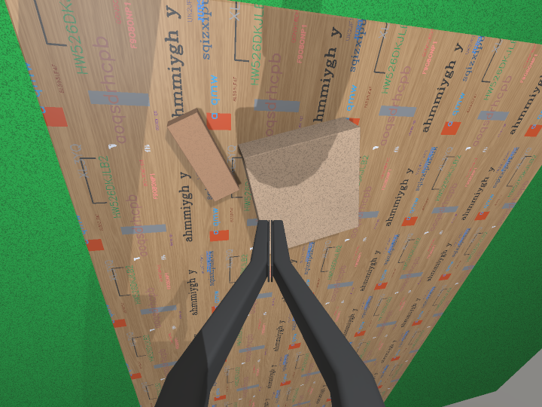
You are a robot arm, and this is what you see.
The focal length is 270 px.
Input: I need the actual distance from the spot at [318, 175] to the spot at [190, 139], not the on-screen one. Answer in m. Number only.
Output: 0.155
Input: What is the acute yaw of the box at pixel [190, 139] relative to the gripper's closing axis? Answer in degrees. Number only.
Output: 68
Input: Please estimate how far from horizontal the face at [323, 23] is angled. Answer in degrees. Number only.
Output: 0
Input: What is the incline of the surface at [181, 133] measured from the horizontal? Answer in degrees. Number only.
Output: 0
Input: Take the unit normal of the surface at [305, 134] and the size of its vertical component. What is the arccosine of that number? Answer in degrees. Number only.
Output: 90
